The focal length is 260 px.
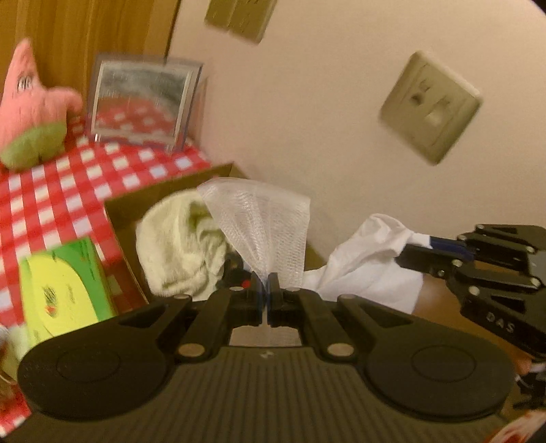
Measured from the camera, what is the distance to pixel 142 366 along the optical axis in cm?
4.6

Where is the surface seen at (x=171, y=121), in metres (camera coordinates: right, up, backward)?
(-0.182, 0.180, -0.441)

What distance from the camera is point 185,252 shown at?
27.2 centimetres

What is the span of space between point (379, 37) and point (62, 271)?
1.334ft

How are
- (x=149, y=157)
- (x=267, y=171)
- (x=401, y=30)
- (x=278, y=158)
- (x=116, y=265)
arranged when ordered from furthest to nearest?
(x=149, y=157) > (x=267, y=171) > (x=278, y=158) > (x=116, y=265) > (x=401, y=30)

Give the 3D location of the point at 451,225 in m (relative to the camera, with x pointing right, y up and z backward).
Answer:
(0.204, -0.010, -0.229)

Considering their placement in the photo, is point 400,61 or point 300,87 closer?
point 400,61

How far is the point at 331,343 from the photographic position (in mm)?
60

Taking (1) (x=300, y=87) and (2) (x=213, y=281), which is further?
(1) (x=300, y=87)

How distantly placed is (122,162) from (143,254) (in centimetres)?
24.8

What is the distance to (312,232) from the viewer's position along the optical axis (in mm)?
382

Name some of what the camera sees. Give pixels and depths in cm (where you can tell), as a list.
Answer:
- cardboard box (163, 194)
- pale green towel (180, 249): 27.2 cm
- sheer white mesh cloth (259, 225)

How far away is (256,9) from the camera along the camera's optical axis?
0.976 ft

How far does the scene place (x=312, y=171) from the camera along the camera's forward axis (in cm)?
34.7

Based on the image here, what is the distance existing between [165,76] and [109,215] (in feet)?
0.94

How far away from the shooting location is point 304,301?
9.1cm

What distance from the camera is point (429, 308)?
0.26 meters

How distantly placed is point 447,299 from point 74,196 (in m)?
0.56
